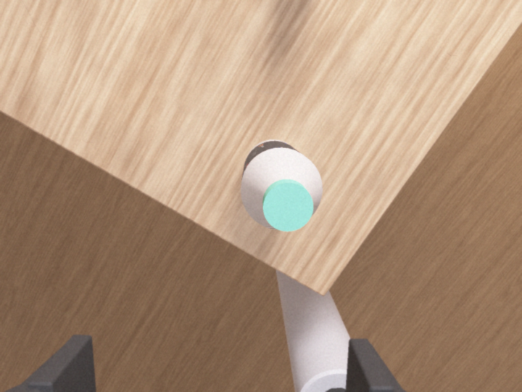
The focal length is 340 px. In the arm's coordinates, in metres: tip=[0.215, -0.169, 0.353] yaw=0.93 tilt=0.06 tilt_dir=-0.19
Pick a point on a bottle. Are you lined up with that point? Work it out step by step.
Bottle: pixel (283, 194)
Spot straight below the gripper: (242, 186)
Offset right in the picture ≈ 0.028 m
Offset up in the picture ≈ 0.026 m (measured parallel to the ground, though from here the point appears below the landing spot)
Picture right, in the arm's axes = (cos(yaw), sin(yaw)) = (cos(0.93), sin(0.93)) = (0.598, 0.802)
Picture up, in the arm's axes = (-sin(yaw), cos(yaw)) = (-0.802, 0.598)
Move = offset right · picture right + offset up · picture up = 0.028 · (0.598, 0.802) + 0.026 · (-0.802, 0.598) = (-0.004, 0.038) m
New position = tip + move = (0.215, -0.169) + (-0.004, 0.038) = (0.211, -0.131) m
Distance to move = √((-0.004)² + 0.038²) = 0.038 m
Lined up (within 0.02 m)? 0.038 ≥ 0.02, so no
